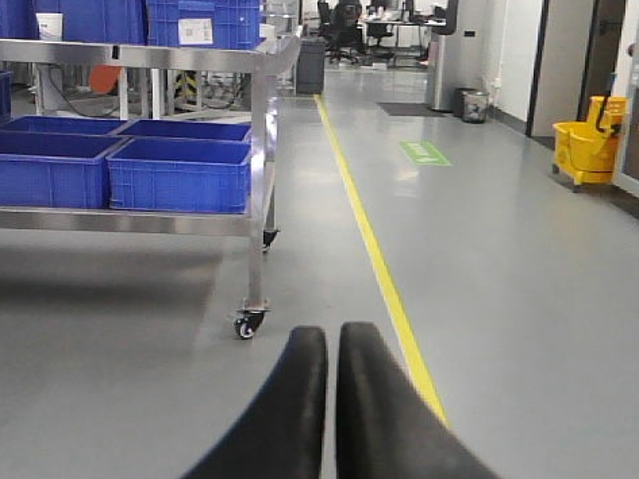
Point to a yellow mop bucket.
(x=582, y=147)

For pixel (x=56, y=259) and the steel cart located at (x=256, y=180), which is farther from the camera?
Pixel (x=56, y=259)

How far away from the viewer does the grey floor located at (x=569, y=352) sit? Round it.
2.1 m

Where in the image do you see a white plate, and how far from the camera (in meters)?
No white plate visible

